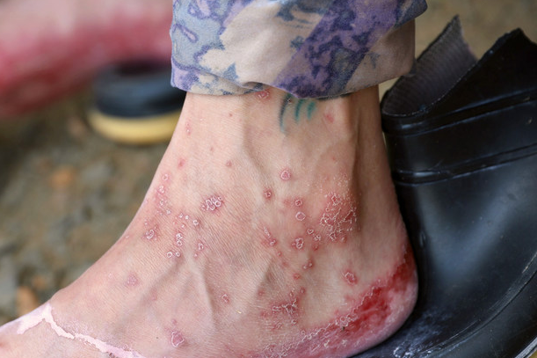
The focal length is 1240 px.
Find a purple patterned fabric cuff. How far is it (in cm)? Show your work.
Position in the image: (299, 33)
Endpoints: (171, 53), (425, 8)
Span in pixels = sqrt((425 - 171)^2 + (53 - 8)^2) = 258 px
True span: about 10.0 cm
Depth = focal length * true span / span in pixels = 1240 * 10.0 / 258 = 48.1 cm
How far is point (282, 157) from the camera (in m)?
0.51
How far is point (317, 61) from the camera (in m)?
0.48
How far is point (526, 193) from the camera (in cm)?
51.7
